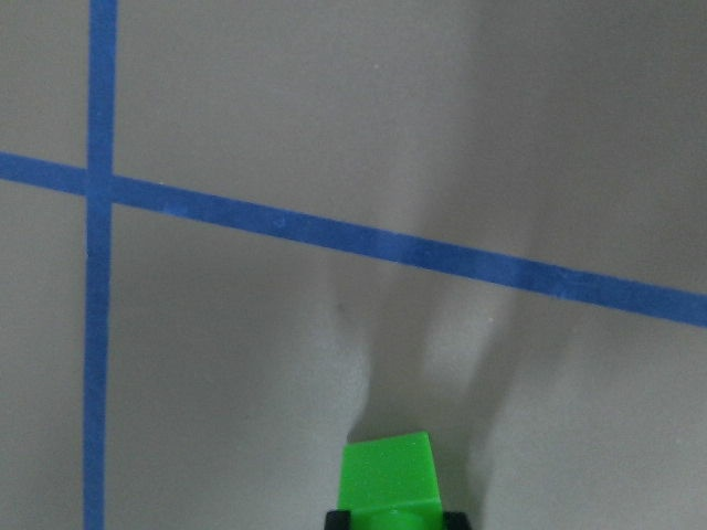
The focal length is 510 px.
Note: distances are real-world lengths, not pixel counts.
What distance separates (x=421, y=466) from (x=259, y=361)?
0.226 ft

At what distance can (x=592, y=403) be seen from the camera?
0.562ft

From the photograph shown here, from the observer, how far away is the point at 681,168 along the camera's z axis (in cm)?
14.8

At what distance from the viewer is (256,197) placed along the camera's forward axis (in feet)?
0.567

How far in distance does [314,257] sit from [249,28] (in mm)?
76

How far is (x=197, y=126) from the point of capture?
0.558 feet

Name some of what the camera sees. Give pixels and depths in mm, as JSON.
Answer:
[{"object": "green brick", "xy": [387, 474], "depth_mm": 162}, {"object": "table", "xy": [331, 131], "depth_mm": 163}]

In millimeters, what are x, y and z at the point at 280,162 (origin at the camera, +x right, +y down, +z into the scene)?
(-25, -33, 168)

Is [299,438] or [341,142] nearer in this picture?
[341,142]

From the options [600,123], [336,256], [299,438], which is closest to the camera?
[600,123]

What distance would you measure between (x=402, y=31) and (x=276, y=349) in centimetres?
11.5

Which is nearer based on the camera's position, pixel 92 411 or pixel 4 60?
pixel 4 60

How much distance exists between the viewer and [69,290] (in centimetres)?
19.6

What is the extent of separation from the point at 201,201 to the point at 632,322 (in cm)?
14.8

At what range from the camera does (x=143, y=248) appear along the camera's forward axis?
0.185 m

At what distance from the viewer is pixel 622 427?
0.563 ft

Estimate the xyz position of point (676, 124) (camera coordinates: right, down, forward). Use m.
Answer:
(0.092, -0.040, 0.146)

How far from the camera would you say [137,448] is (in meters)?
0.210
